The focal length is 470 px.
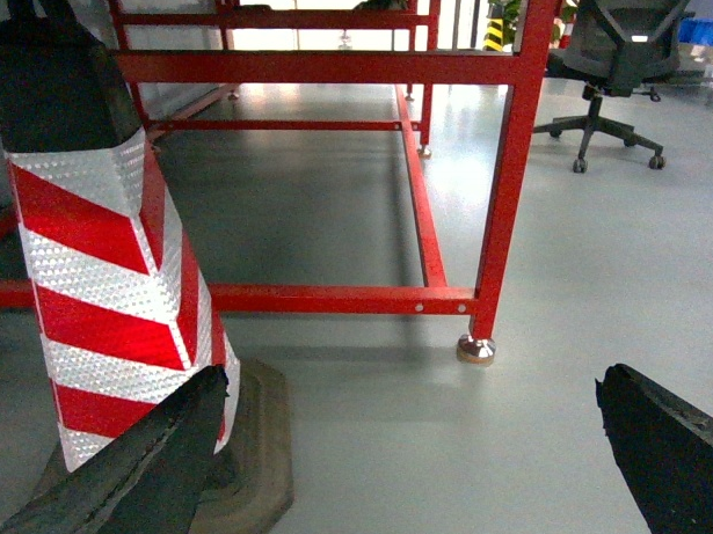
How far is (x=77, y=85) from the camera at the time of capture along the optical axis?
0.437m

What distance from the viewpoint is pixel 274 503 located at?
644 millimetres

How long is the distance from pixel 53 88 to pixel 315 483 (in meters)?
0.600

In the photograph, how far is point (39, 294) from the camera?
50.1 cm

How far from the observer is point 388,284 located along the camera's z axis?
117.0 cm

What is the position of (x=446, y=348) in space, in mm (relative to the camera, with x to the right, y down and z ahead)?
(189, 170, 964)

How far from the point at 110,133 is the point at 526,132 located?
0.542 meters

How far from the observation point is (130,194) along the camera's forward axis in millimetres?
480

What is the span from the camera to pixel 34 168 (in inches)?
17.84

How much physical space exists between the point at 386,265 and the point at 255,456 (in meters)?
0.660

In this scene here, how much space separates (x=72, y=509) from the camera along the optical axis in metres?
0.060

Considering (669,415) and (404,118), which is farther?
(404,118)

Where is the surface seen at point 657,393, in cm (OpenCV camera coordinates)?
(5.8, 2.4, 8.7)

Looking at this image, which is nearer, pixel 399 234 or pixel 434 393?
pixel 434 393

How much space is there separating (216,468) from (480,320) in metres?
0.527

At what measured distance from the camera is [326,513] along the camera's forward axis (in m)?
0.657

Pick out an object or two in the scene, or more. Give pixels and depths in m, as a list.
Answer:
- office chair (615, 67): 1.807 m

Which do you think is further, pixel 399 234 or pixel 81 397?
pixel 399 234
